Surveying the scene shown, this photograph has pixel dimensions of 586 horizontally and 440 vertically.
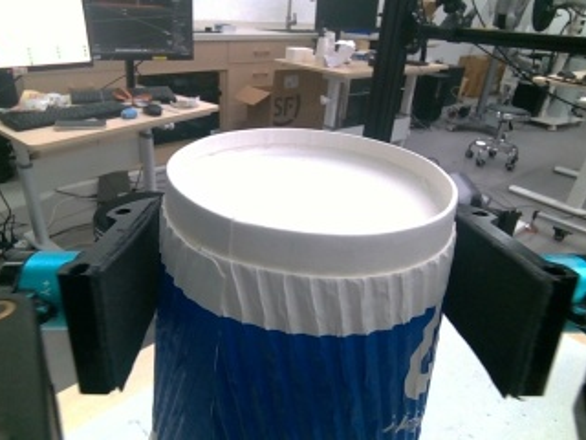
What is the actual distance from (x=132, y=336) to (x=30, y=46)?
1686 mm

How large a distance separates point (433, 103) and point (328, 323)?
15.073 ft

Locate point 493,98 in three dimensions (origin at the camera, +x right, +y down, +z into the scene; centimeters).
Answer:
(231.7, -141.8, 480.3)

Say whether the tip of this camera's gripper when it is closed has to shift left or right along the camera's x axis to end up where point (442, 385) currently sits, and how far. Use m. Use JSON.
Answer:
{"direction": "right", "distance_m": 0.183}

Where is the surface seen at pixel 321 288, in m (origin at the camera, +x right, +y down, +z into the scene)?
(0.005, 0.011, 0.067)

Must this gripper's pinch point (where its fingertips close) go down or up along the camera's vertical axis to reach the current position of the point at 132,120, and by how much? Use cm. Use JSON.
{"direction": "up", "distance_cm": 37.9}

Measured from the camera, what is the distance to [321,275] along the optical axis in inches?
2.66

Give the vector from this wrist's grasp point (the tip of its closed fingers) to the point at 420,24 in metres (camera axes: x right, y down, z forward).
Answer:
(0.405, -0.633, 1.191)

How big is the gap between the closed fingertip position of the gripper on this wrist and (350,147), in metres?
0.033

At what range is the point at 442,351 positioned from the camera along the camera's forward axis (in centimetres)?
56.0

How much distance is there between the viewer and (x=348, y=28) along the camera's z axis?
3.019 metres

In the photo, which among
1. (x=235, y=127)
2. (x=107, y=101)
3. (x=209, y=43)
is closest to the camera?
(x=107, y=101)

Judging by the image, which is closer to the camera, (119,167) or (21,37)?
(21,37)

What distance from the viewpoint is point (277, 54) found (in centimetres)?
303.8

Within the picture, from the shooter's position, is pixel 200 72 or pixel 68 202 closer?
pixel 68 202

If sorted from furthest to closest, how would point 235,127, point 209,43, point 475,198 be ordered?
point 235,127 > point 209,43 > point 475,198

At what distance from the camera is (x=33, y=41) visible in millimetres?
1346

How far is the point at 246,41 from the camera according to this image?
9.260 ft

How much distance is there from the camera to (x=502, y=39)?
114.8 centimetres

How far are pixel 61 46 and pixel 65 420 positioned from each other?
147.2 cm

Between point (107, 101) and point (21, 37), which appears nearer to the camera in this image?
point (21, 37)

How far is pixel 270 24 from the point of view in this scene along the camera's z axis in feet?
11.498

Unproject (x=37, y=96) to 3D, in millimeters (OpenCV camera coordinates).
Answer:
(-1017, -493, 1493)

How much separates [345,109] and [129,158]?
1.285 m

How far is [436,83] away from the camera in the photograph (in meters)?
4.171

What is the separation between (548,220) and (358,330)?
261.4 cm

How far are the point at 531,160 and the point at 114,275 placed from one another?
12.934 ft
